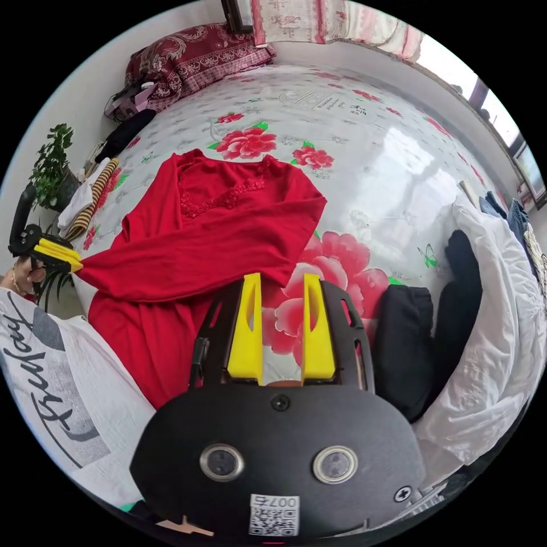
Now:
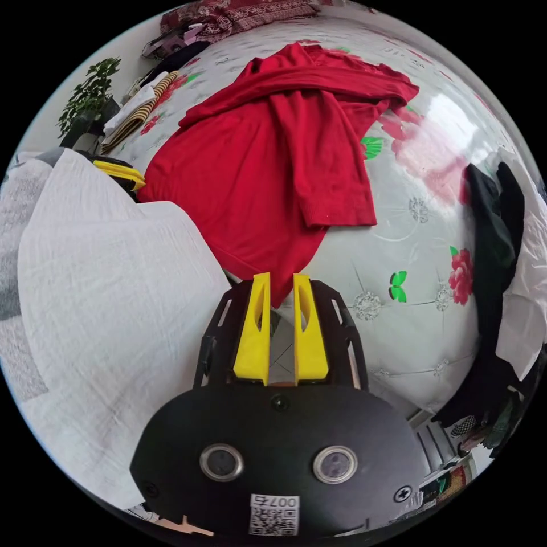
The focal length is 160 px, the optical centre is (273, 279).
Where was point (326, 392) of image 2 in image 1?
on the gripper
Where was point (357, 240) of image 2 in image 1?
hidden
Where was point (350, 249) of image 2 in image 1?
hidden
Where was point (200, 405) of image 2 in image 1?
on the gripper
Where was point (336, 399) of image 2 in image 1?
on the gripper
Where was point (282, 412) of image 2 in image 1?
on the gripper
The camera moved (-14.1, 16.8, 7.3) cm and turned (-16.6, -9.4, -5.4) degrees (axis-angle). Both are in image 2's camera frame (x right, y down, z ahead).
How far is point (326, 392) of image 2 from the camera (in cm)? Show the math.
Same point in image 1: it moves with the camera, so can't triangulate
Estimated depth ≈ 4.6 cm
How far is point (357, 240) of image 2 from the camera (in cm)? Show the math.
Same point in image 1: hidden, so can't triangulate
Estimated depth ≈ 15.6 cm
